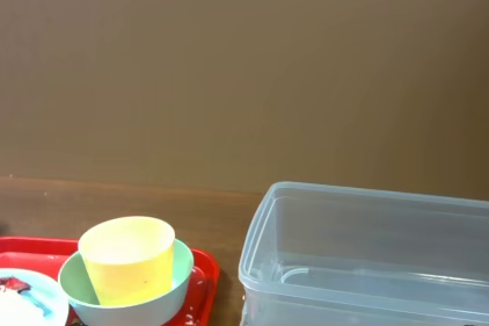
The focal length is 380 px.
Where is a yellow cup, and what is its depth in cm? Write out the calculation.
Position in the image: (124, 246)
Edge pixels: (88, 273), (173, 245)
Size in pixels = √((173 − 88)² + (273 − 245)²) = 89 px
Actual size ≈ 6.8 cm
Depth = focal length × actual size / size in pixels = 380 × 6.8 / 89 = 29.0 cm
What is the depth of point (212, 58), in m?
0.536
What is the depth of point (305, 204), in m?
0.406
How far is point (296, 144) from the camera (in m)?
0.582
